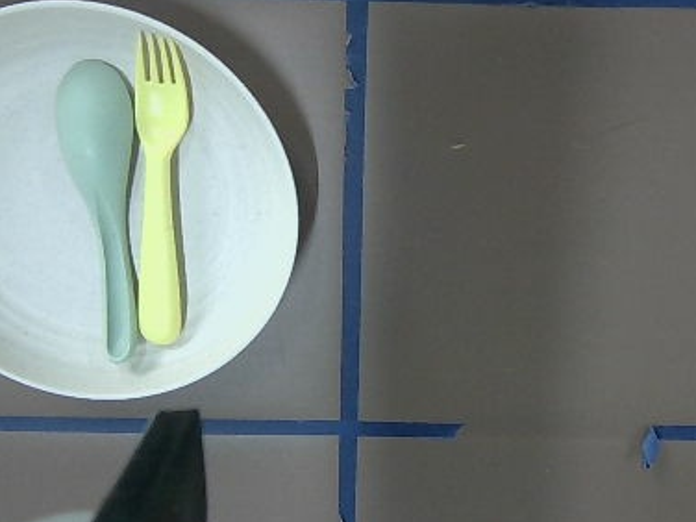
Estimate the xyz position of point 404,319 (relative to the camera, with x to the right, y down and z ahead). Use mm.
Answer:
(30, 31, 459)

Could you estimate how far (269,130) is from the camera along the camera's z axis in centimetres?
40.0

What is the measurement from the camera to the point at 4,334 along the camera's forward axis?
45.1 centimetres

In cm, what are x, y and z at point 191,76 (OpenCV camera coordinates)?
(-7.3, -8.7, 40.9)

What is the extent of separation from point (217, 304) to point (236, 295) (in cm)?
1.2

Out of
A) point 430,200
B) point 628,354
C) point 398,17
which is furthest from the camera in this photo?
point 628,354

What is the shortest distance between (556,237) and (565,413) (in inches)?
4.15

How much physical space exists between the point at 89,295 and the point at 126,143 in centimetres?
8.6

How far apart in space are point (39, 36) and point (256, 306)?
16.3 centimetres

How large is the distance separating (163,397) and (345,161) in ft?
0.553

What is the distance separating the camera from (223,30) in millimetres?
405

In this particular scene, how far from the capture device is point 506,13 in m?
0.394

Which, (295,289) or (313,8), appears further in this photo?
(295,289)

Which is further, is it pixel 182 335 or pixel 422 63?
pixel 182 335

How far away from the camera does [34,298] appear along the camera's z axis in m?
0.455

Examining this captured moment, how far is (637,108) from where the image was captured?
16.08 inches

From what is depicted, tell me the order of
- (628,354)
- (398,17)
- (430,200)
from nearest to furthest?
(398,17)
(430,200)
(628,354)

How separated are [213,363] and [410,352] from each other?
10.3 centimetres

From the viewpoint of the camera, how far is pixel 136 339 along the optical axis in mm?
453

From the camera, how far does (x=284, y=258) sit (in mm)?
426

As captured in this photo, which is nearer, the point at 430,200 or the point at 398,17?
the point at 398,17

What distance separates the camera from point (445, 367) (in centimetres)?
46.9

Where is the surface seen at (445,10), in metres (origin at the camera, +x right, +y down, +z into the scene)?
(0.045, -0.116, 0.394)
